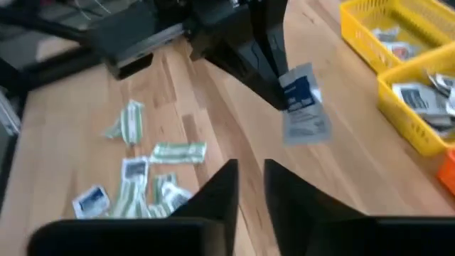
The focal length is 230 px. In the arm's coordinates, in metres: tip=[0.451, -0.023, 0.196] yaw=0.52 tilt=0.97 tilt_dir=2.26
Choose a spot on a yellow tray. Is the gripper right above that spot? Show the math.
Yellow tray: pixel (424, 18)
Spot straight below the gripper: (279, 236)
Gap right in the picture ≈ 0.253 m
Gap up in the picture ≈ 0.289 m
Picture right, in the arm's axes = (cos(yaw), sin(yaw)) = (cos(0.52), sin(0.52)) = (0.868, 0.497)
Picture up, in the arm's axes = (-sin(yaw), cos(yaw)) = (-0.497, 0.868)
Move = gap right * picture right + gap up * picture up = 0.253 * (0.868, 0.497) + 0.289 * (-0.497, 0.868) = (0.076, 0.377) m
Goal = tip + move = (0.451, -0.023) + (0.076, 0.377) = (0.527, 0.354) m
Distance to move = sqrt(0.076^2 + 0.377^2) = 0.385 m
Lined up (within 0.02 m)? 0.385 >= 0.02, so no
